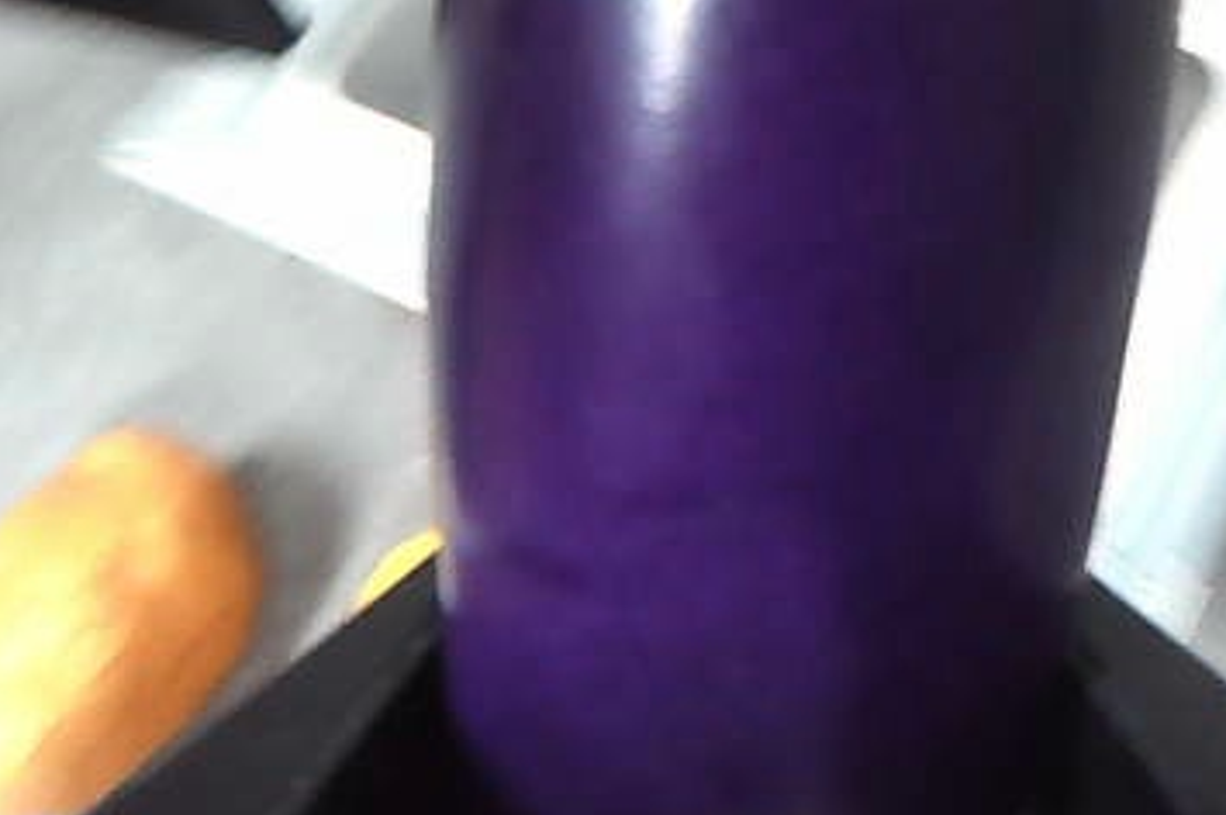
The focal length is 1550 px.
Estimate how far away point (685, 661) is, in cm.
7.9
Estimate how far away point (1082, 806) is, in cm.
9.4
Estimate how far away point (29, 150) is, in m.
0.495
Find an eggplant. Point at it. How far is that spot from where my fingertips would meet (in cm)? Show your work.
Where the fingertips would meet: at (744, 582), depth ≈ 12.3 cm
Eggplant: at (813, 177), depth ≈ 7.1 cm
Forward = object depth - fingertip depth = 7.1 - 12.3 = -5.2 cm
Right of the fingertips ≈ 0.3 cm
Down from the fingertips ≈ -3.1 cm
Total distance = sqrt(forward^2 + right^2 + down^2) = sqrt((-5.2)^2 + 0.3^2 + (-3.1)^2) = 6.1 cm
